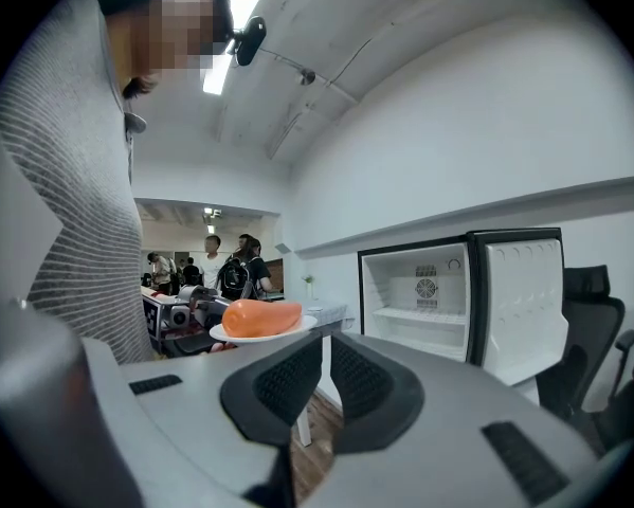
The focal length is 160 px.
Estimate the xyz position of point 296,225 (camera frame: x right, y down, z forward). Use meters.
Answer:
(-0.311, -0.434, 2.445)

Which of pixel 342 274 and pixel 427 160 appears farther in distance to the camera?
pixel 342 274

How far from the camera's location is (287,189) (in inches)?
107.02

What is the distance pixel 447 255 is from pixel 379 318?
39.1 cm

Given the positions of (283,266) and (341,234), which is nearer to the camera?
(341,234)

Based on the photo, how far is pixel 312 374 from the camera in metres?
0.090

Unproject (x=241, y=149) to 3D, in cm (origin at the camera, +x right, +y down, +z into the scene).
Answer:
(-125.1, -172.3, 225.7)

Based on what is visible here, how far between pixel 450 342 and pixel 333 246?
5.139 ft

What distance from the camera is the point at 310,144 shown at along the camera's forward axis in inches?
85.80

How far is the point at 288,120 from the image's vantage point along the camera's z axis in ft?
6.041

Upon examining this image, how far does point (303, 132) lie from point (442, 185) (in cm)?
202.6

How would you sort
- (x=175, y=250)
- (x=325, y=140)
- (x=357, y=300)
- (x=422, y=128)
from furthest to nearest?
(x=175, y=250)
(x=325, y=140)
(x=357, y=300)
(x=422, y=128)

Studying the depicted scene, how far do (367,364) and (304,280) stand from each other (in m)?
2.462

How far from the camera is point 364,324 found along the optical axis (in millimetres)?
602

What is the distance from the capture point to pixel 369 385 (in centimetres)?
6.4

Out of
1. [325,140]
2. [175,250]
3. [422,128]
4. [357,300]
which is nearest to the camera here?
[422,128]

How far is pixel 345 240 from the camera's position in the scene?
167.7 cm

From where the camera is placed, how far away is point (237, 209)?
2.274m

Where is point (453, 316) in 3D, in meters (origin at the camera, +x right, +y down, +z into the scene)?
(0.457, 0.212, 0.415)

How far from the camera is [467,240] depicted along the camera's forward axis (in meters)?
0.327

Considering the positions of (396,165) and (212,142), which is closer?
(396,165)

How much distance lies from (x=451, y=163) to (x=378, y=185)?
0.598m

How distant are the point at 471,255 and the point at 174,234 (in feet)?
21.434
